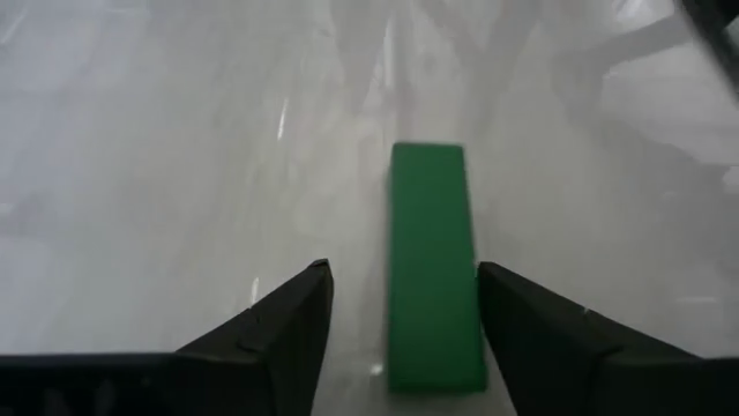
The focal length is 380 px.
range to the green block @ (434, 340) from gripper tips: 2 centimeters.
